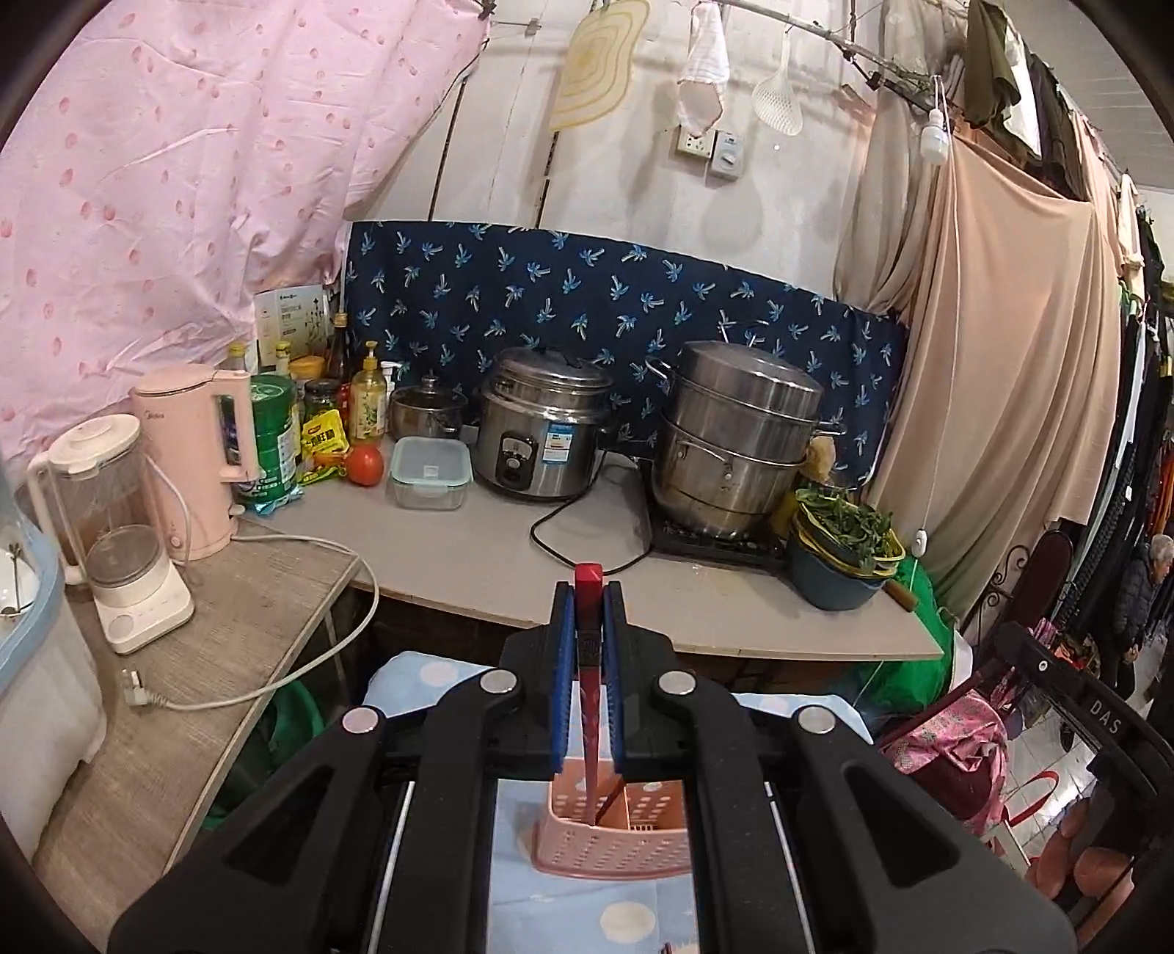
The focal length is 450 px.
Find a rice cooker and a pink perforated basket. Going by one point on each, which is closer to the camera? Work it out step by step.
Rice cooker: at (543, 434), depth ≈ 79.3 cm
Pink perforated basket: at (624, 837), depth ≈ 24.9 cm
Depths: 24.9 < 79.3
Closer: pink perforated basket
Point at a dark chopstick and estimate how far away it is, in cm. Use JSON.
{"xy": [611, 796], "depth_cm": 31.3}
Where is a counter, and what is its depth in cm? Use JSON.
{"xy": [469, 551], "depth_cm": 68.8}
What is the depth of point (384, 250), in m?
0.923
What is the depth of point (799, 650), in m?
0.616
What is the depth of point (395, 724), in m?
0.068
